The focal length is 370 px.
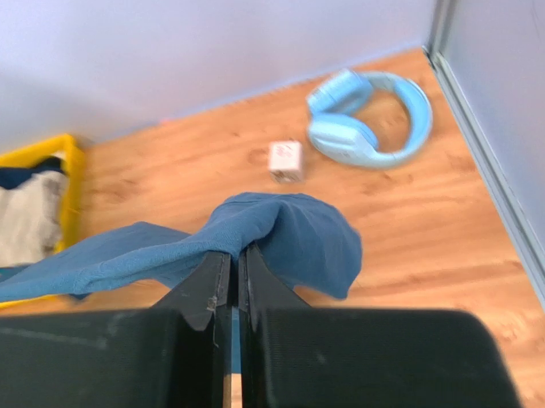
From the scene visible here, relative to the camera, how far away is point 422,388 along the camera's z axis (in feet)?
0.10

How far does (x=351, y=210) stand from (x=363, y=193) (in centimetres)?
3.8

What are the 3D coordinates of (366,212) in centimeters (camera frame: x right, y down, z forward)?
(15.8, 1.5, 64.8)

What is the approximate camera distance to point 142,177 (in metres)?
0.79

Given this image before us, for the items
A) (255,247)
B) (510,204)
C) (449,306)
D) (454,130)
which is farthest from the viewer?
(454,130)

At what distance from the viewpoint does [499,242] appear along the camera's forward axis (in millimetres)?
586

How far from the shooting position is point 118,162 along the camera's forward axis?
2.691ft

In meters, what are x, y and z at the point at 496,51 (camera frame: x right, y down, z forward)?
(0.336, -0.231, 0.586)

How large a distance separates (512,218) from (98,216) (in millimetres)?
764

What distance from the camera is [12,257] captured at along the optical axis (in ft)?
2.18

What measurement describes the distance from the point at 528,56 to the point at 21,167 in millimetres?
926

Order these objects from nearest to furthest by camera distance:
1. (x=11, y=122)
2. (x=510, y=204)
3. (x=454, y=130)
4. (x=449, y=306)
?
(x=449, y=306) → (x=510, y=204) → (x=454, y=130) → (x=11, y=122)

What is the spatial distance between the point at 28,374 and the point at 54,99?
84.8 centimetres

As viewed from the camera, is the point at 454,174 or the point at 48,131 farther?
the point at 48,131

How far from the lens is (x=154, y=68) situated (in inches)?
27.60

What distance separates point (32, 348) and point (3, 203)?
2.799ft

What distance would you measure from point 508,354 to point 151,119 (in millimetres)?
777

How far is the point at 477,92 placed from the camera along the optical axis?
673 mm

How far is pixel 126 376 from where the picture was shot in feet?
0.10

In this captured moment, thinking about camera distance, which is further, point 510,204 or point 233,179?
point 233,179

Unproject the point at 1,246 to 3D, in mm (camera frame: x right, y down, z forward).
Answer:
(-523, 83, 662)

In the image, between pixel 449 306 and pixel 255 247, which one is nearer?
pixel 255 247

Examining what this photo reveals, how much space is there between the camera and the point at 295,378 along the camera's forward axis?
1.22 inches
